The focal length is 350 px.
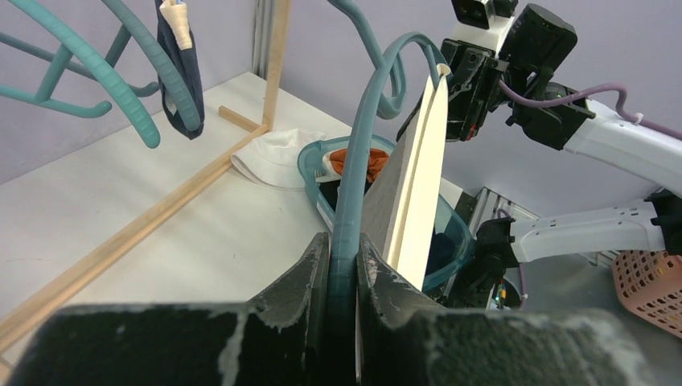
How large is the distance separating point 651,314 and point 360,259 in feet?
2.972

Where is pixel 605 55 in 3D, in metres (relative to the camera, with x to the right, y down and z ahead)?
(0.494, -0.266, 0.655)

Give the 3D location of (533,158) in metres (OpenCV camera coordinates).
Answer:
(0.449, -0.086, 0.830)

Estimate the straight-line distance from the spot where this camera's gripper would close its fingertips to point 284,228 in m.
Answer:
0.541

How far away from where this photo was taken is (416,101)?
2.902 ft

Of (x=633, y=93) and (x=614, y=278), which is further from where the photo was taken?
(x=614, y=278)

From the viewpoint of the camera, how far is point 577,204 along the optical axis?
841mm

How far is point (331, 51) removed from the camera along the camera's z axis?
36.12 inches

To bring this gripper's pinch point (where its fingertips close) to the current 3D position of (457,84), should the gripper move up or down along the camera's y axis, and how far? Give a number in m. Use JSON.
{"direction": "up", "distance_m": 0.138}

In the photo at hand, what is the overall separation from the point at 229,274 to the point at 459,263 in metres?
0.402

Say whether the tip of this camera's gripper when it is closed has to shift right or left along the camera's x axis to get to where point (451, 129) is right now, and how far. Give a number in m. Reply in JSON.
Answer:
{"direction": "right", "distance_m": 0.123}

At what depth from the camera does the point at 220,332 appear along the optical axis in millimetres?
33

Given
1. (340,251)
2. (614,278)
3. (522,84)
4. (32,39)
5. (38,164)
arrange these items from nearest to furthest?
(340,251) → (522,84) → (32,39) → (38,164) → (614,278)

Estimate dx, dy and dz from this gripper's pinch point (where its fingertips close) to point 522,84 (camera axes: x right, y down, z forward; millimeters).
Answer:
(220, -155, 279)

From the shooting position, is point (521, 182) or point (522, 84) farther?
point (521, 182)

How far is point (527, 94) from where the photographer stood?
1.409 feet

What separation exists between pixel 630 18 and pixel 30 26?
98.3cm

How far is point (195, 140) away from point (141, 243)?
0.923 ft

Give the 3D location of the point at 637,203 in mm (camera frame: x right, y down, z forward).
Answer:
(418, 13, 494)

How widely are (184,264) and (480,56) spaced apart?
0.529 meters

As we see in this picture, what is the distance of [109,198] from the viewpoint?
2.040 ft

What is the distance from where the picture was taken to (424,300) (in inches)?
3.08

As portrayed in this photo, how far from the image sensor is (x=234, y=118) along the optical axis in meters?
0.844

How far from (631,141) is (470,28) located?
0.822 ft

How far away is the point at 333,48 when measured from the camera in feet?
2.985

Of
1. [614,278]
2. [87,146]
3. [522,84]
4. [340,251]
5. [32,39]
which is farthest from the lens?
[614,278]

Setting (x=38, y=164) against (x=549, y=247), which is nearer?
(x=549, y=247)
